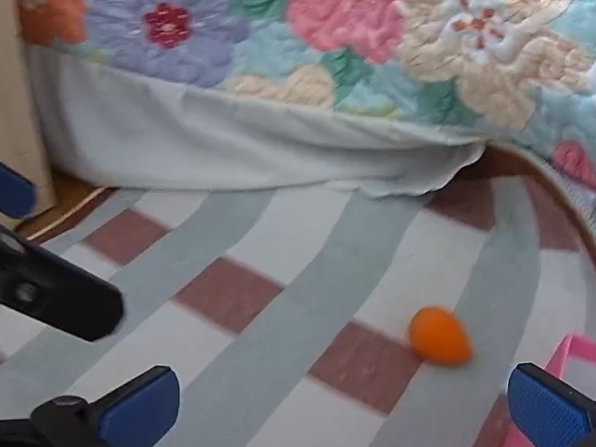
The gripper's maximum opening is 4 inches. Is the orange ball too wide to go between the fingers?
no
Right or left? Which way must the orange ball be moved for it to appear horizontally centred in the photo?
left
